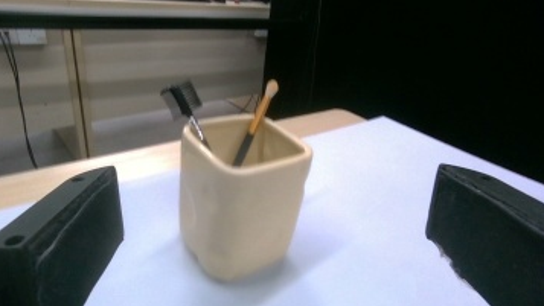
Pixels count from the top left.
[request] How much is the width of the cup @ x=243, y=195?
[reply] Around 9.7 cm
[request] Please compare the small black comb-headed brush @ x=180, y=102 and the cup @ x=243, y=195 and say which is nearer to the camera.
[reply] The cup
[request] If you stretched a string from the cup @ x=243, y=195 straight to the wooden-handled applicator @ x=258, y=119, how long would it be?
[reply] Around 9.1 cm
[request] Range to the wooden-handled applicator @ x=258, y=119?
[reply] Around 28.3 cm
